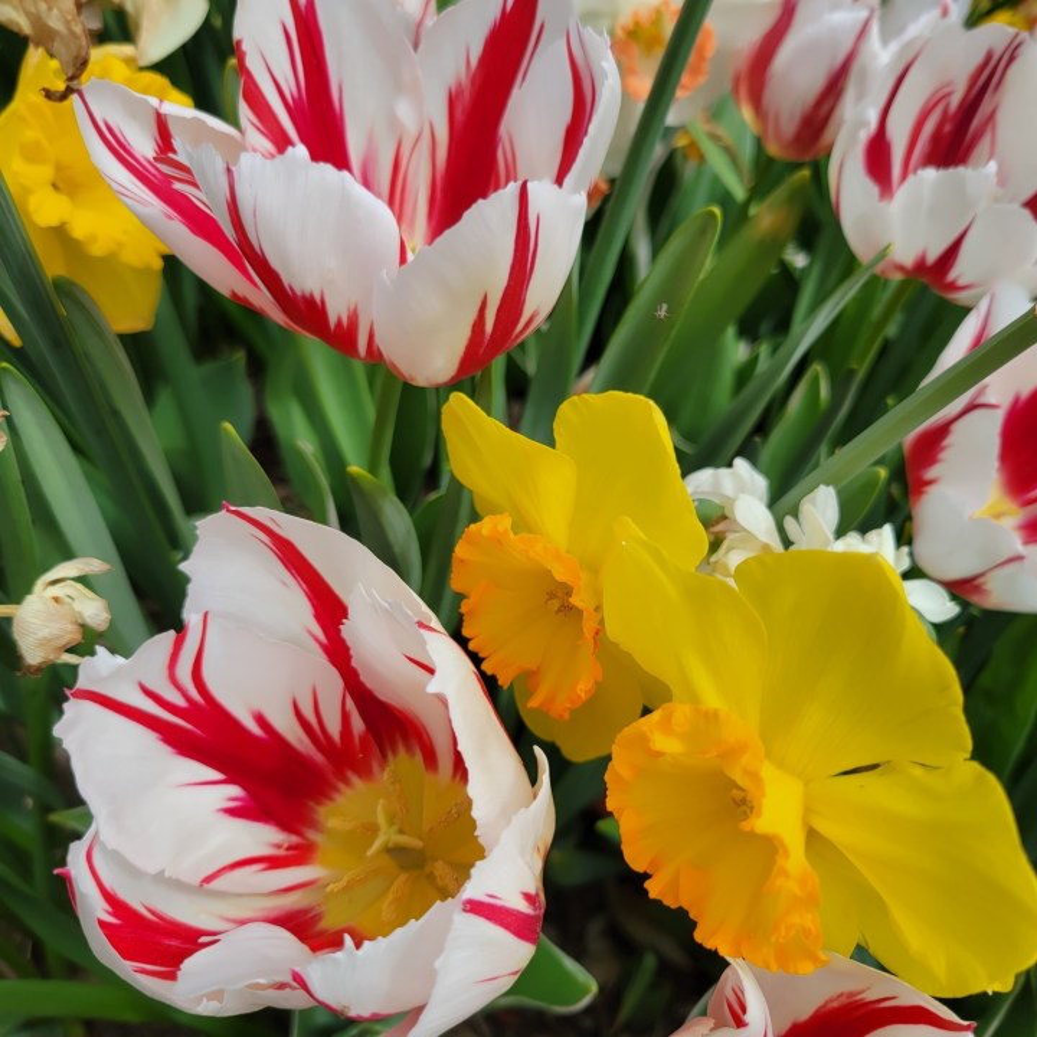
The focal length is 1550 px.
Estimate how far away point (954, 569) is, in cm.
30.7
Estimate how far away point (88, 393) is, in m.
0.320
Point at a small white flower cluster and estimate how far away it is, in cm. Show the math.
Pixel: (800, 530)
Opposite edges: (684, 484), (958, 608)
Apparent span = sqrt((958 - 684)^2 + (608 - 484)^2) = 301 px
Actual span ≈ 5.5 cm
Depth = focal length * actual span / apparent span = 1550 * 5.5 / 301 = 28.3 cm
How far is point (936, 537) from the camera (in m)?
0.308
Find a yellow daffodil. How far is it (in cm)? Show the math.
Pixel: (813, 774)
Opposite edges: (627, 532), (985, 990)
Apparent span = sqrt((985 - 627)^2 + (990 - 532)^2) = 581 px
Actual span ≈ 9.5 cm
Depth = focal length * actual span / apparent span = 1550 * 9.5 / 581 = 25.3 cm
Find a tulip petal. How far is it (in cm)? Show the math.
Pixel: (215, 753)
Opposite edges: (56, 730), (362, 777)
Apparent span = sqrt((362 - 56)^2 + (777 - 730)^2) = 310 px
Actual span ≈ 5.6 cm
Depth = focal length * actual span / apparent span = 1550 * 5.6 / 310 = 28.0 cm
